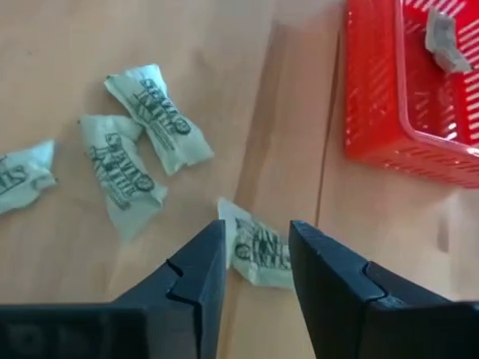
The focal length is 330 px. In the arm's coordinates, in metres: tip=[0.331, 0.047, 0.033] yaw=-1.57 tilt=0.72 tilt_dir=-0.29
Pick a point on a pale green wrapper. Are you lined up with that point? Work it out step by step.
Pale green wrapper: at (139, 88)
Spot straight below the gripper: (234, 251)
Gap right in the picture ~ -0.048 m
Gap up in the picture ~ 0.070 m
Picture right, in the arm's axes = (cos(yaw), sin(yaw)) = (cos(-1.57), sin(-1.57)) = (0.001, -1.000)
Picture up, in the arm's axes = (-sin(yaw), cos(yaw)) = (1.000, 0.001)
Move = gap right * picture right + gap up * picture up = -0.048 * (0.001, -1.000) + 0.070 * (1.000, 0.001) = (0.070, 0.048) m
Target = tip + move = (0.331, 0.047) + (0.070, 0.048) = (0.401, 0.095) m
Distance to move = sqrt(0.070**2 + 0.048**2) = 0.085 m
Lined up (within 0.02 m)? 0.085 >= 0.02, so no
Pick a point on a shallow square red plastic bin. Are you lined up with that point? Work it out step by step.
Shallow square red plastic bin: at (461, 129)
Spot straight below the gripper: (234, 251)
Gap right in the picture ~ 0.152 m
Gap up in the picture ~ 0.082 m
Picture right, in the arm's axes = (cos(yaw), sin(yaw)) = (cos(-1.57), sin(-1.57)) = (0.001, -1.000)
Picture up, in the arm's axes = (-sin(yaw), cos(yaw)) = (1.000, 0.001)
Move = gap right * picture right + gap up * picture up = 0.152 * (0.001, -1.000) + 0.082 * (1.000, 0.001) = (0.082, -0.152) m
Target = tip + move = (0.331, 0.047) + (0.082, -0.152) = (0.413, -0.105) m
Distance to move = sqrt(0.082**2 + (-0.152)**2) = 0.173 m
Lined up (within 0.02 m)? 0.173 >= 0.02, so no
